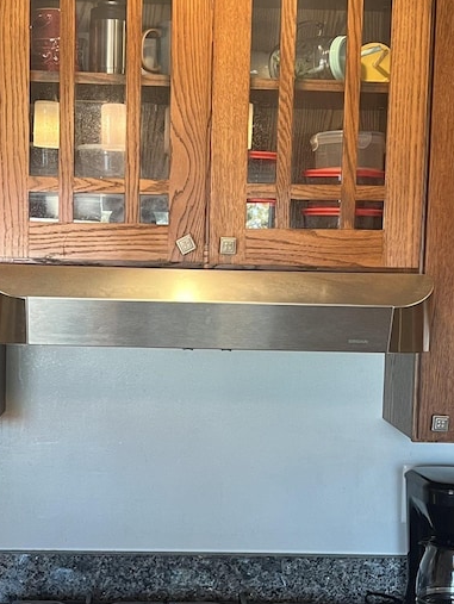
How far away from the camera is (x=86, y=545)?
202 cm

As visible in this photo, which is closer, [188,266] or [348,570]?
[188,266]

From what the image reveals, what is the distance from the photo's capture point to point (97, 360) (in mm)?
2011

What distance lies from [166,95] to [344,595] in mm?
1179

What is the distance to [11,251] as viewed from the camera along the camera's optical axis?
1.66m

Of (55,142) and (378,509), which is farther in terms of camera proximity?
(378,509)

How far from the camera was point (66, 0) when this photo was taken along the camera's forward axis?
1.66 metres

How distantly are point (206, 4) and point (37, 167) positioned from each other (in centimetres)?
43

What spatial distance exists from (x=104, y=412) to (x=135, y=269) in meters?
0.49

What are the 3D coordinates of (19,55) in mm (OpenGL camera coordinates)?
(-383, 454, -1652)

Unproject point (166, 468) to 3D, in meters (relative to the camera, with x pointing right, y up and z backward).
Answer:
(-0.14, -0.39, -2.04)

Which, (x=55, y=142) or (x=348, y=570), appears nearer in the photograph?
(x=55, y=142)

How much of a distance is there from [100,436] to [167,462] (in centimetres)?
17

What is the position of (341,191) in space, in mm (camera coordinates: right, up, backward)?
(215, 209, -1703)

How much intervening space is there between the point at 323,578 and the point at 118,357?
2.27 feet

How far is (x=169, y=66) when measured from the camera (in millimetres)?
1679

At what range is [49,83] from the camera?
5.47 ft

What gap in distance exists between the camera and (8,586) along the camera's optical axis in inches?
77.6

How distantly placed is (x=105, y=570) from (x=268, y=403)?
1.75 feet

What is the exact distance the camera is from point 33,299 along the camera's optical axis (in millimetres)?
1562

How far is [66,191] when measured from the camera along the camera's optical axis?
5.46 ft
